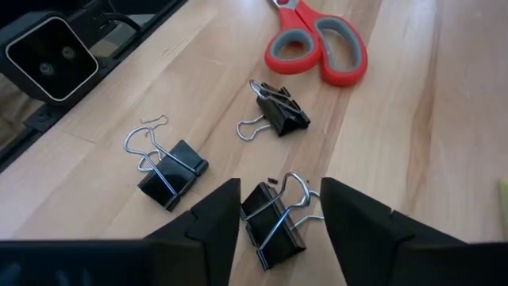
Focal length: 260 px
[INFO] horizontal and vertical end effector correction for the red-handled scissors at (319,49): right by 1.3 in and up by 2.1 in
[INFO] fingertips to the red-handled scissors at (319,49) along approach axis: 3.5 in
